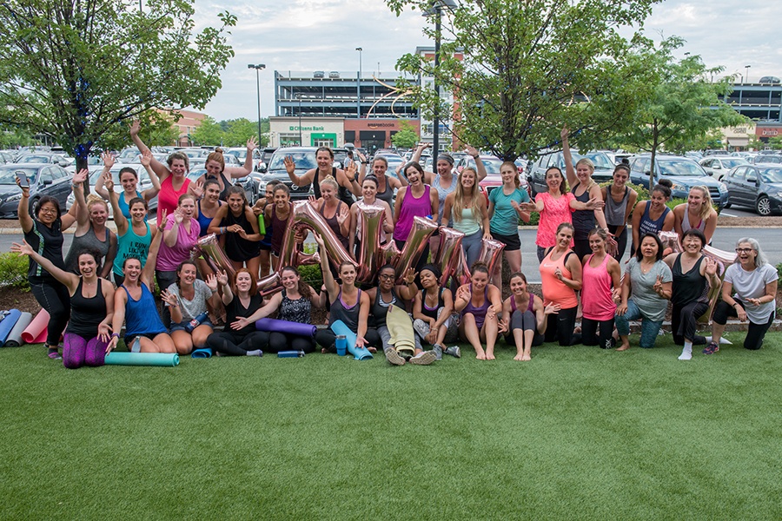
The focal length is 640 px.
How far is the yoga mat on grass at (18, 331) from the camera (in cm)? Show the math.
Edge pixels: (28, 312), (11, 347)
Physical size ≈ 41.8 cm
Apparent size = √((28 − 11)² + (347 − 312)²) = 39 px
Distance from the camera = focal length × physical size / apparent size = 640 × 41.8 / 39 = 685.9 cm
